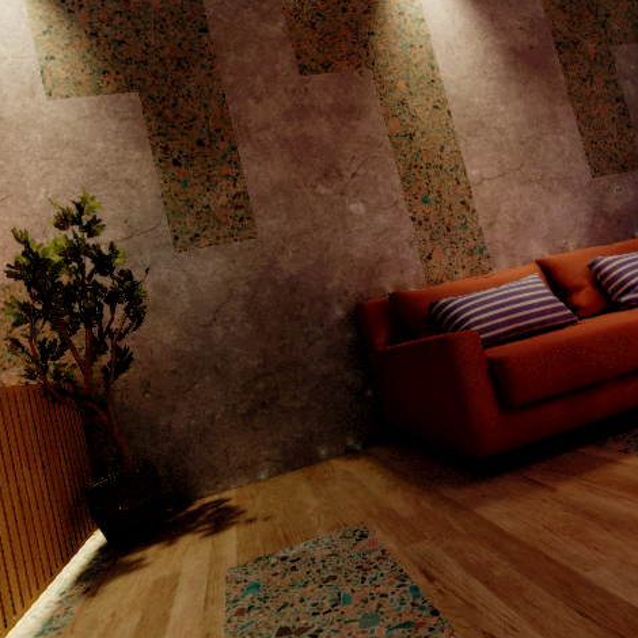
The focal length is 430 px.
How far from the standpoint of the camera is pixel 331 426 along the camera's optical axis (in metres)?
2.62

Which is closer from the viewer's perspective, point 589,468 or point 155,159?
point 589,468

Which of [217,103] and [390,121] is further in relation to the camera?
[390,121]

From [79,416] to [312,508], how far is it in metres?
1.36

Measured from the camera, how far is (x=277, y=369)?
2.59 metres

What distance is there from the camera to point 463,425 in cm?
169

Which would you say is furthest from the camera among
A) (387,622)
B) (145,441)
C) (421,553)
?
(145,441)

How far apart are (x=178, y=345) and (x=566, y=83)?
11.0 feet

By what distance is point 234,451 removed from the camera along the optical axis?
2.49m

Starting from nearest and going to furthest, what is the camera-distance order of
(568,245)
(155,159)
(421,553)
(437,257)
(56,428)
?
(421,553), (56,428), (155,159), (437,257), (568,245)

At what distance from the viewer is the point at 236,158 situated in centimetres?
269

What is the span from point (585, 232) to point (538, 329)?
4.66 ft

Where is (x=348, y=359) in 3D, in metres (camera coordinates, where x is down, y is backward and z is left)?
(0.25, -2.68, -0.18)

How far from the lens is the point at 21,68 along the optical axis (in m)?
2.51

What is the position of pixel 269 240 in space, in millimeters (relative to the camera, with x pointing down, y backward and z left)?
(-476, -2675, 303)

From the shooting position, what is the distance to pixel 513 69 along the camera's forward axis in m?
3.18

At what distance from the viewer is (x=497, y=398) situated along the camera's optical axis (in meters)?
1.68

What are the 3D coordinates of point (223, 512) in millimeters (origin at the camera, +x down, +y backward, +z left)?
(939, -2097, 463)

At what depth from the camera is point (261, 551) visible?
1.55 m

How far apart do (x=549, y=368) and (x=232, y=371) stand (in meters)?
1.65

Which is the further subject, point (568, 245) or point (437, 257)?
point (568, 245)

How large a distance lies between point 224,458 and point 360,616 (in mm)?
1567

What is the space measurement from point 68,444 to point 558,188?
3.48m
